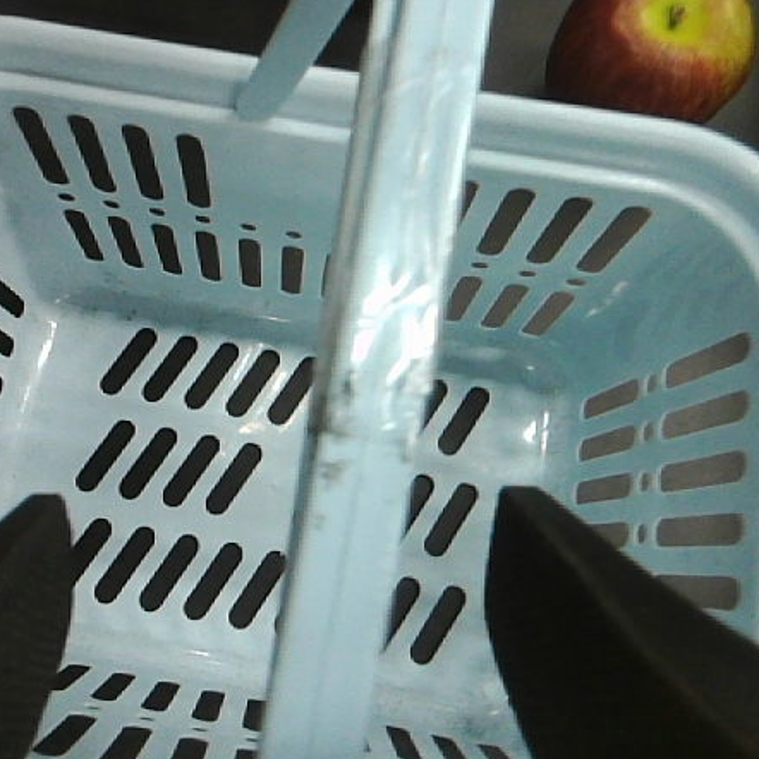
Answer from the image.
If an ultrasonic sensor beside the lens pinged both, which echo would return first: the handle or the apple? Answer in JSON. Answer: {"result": "the handle"}
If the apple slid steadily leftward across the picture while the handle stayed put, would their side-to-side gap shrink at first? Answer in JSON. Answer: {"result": "yes"}
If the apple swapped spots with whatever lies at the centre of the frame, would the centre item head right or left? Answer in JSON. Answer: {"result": "right"}
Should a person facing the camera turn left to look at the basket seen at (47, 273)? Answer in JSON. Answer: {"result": "no"}
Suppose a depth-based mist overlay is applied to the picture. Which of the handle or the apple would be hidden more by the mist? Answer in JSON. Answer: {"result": "the apple"}
